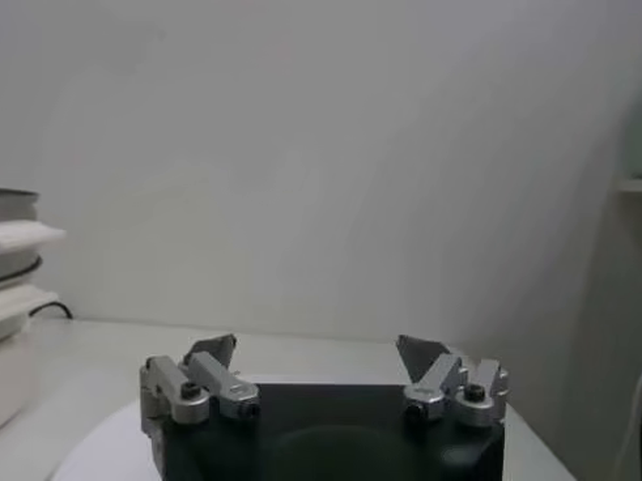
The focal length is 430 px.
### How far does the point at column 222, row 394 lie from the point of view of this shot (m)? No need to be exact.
0.14 m

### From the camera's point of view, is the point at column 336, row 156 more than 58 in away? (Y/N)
N

